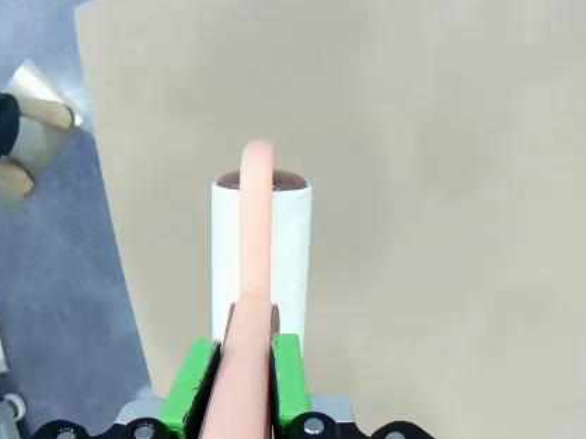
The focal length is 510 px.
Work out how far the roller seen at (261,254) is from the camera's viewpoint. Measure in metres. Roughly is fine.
The camera is 0.19 metres from the roller seen at (261,254).

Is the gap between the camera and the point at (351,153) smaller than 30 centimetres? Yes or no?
No

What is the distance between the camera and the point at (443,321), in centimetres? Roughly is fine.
Its depth is about 40 centimetres.

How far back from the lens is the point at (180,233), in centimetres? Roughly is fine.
Around 42 centimetres.

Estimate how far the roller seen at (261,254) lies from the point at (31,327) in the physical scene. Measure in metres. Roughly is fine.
The distance is about 1.43 metres.

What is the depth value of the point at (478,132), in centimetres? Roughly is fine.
That's 40 centimetres.

